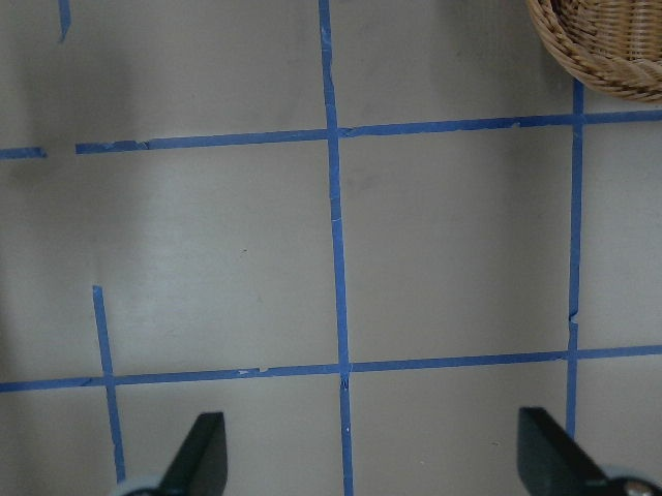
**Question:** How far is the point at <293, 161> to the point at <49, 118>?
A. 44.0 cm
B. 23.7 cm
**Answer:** B.

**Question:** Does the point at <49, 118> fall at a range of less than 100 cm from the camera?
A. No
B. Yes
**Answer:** B.

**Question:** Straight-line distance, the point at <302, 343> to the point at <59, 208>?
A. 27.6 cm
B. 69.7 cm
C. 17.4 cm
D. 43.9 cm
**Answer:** A.

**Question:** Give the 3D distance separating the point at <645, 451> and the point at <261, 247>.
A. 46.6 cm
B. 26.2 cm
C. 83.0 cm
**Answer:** A.

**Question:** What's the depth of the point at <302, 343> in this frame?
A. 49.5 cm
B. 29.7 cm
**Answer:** A.

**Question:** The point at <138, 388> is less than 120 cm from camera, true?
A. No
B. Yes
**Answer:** B.

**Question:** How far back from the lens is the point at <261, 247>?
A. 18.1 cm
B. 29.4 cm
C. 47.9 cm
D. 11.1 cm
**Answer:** C.

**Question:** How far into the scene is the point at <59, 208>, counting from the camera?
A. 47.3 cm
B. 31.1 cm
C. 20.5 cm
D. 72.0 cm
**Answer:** A.

